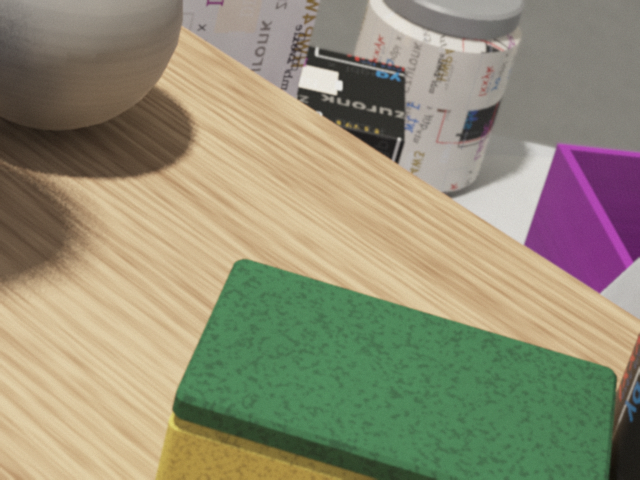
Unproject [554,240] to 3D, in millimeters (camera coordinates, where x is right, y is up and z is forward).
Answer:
(110, 0, 901)

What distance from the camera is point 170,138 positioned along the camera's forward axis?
531mm

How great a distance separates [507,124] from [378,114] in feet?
6.461

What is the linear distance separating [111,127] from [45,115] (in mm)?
36

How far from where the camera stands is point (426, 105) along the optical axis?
1048mm

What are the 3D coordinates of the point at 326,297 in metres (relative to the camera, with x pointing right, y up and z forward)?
(0.001, -0.012, 0.407)

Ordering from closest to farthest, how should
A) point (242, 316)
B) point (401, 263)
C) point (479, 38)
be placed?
point (242, 316) < point (401, 263) < point (479, 38)

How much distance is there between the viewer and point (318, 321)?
39.9 cm

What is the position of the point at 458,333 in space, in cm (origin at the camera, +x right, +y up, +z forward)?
(2.9, -2.0, 40.7)

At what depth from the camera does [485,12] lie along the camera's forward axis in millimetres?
1032

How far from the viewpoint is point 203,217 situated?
500 millimetres

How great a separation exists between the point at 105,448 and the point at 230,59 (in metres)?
0.197

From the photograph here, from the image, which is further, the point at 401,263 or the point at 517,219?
the point at 517,219

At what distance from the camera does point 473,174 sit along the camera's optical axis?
3.591 feet

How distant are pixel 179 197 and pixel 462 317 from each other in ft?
0.267

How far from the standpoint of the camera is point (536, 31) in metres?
3.161

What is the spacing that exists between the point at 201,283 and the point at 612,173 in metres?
0.477

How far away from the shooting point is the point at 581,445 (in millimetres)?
383

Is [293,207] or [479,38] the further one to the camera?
[479,38]

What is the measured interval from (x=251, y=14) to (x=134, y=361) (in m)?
0.367

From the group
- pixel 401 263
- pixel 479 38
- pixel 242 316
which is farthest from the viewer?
pixel 479 38

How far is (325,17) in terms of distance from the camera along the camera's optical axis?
302.0 cm

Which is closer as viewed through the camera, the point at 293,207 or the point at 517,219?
the point at 293,207
